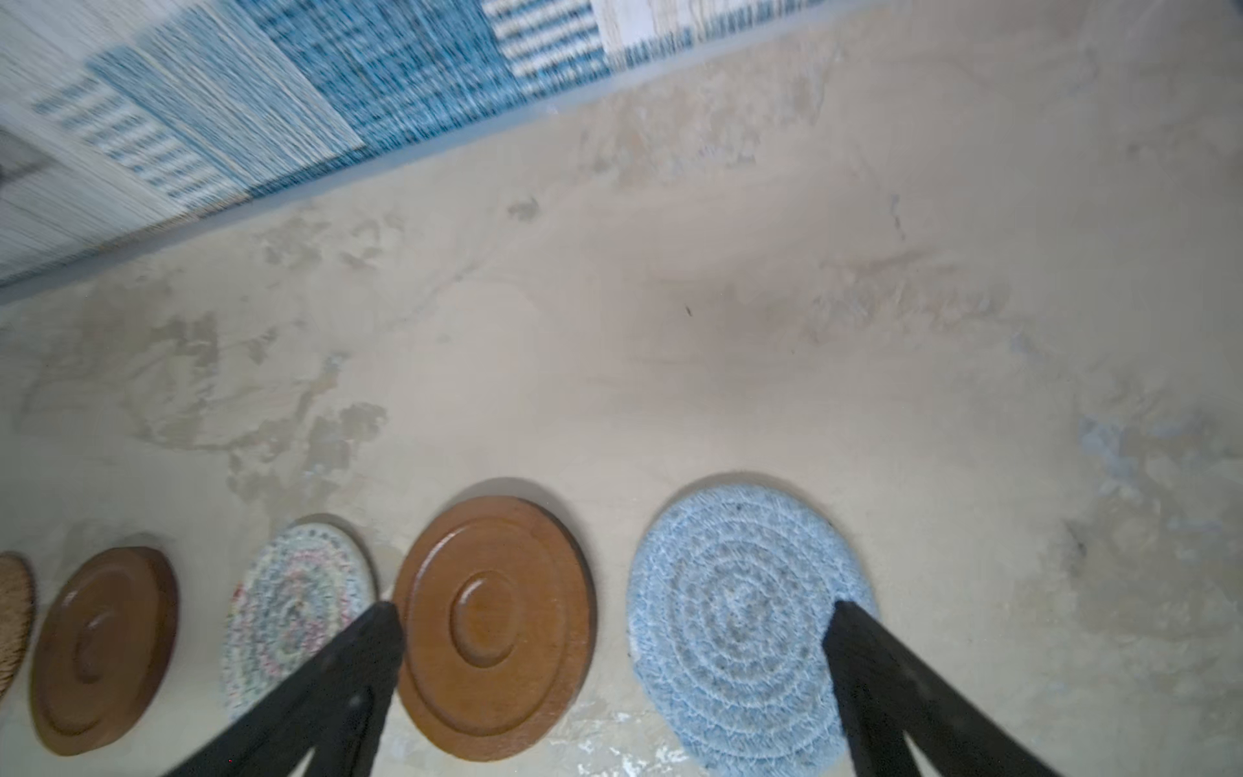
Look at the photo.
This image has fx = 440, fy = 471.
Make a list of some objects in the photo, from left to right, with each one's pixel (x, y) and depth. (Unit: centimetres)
1. blue white woven rug: [141, 115], 32.9 cm
2. multicolored speckled round coaster: [310, 582], 24.9 cm
3. brown round wooden coaster: [494, 600], 21.9 cm
4. light blue round coaster: [733, 590], 19.2 cm

